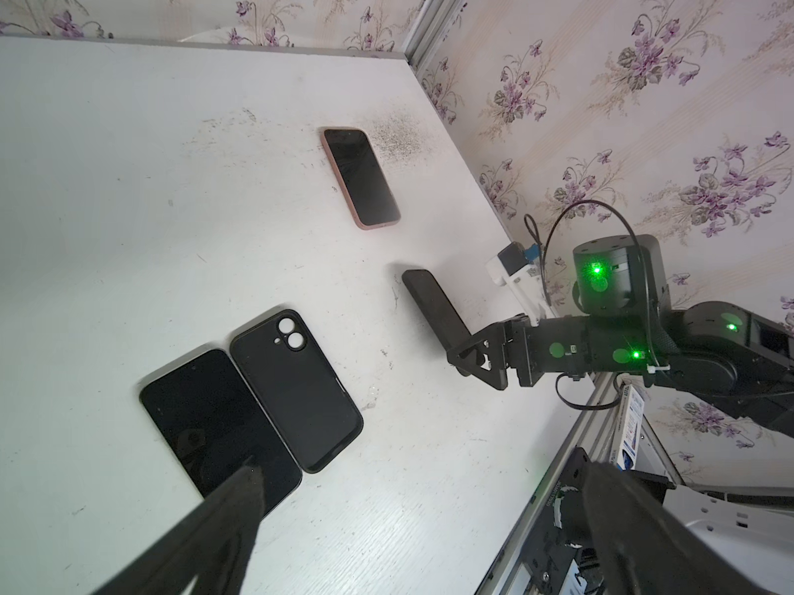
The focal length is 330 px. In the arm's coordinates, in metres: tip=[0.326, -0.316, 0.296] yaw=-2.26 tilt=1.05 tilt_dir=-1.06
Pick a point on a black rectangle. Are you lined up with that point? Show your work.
Black rectangle: pixel (200, 403)
Where the gripper would land, going straight down: (266, 477)
Error right in the image ≈ -0.066 m
Error up in the image ≈ 0.055 m
Image right, in the arm's axes = (cos(yaw), sin(yaw)) = (cos(-2.26), sin(-2.26)) = (-0.636, -0.772)
Image up, in the arm's axes = (-sin(yaw), cos(yaw)) = (0.772, -0.636)
Move = error right * image right + error up * image up = -0.066 * (-0.636, -0.772) + 0.055 * (0.772, -0.636) = (0.084, 0.016) m
New position = tip + move = (0.326, -0.316) + (0.084, 0.016) = (0.410, -0.300) m
Length of the move = sqrt(0.084^2 + 0.016^2) = 0.086 m
Lined up (within 0.02 m)? 0.086 >= 0.02, so no
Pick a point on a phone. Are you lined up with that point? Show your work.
Phone: pixel (365, 191)
Where the gripper would land, going straight down: (266, 477)
Error right in the image ≈ 0.063 m
Error up in the image ≈ 0.341 m
Image right, in the arm's axes = (cos(yaw), sin(yaw)) = (cos(-2.26), sin(-2.26)) = (-0.636, -0.772)
Image up, in the arm's axes = (-sin(yaw), cos(yaw)) = (0.772, -0.636)
Move = error right * image right + error up * image up = 0.063 * (-0.636, -0.772) + 0.341 * (0.772, -0.636) = (0.223, -0.266) m
New position = tip + move = (0.326, -0.316) + (0.223, -0.266) = (0.549, -0.582) m
Length of the move = sqrt(0.223^2 + (-0.266)^2) = 0.347 m
Lined up (within 0.02 m)? 0.347 >= 0.02, so no
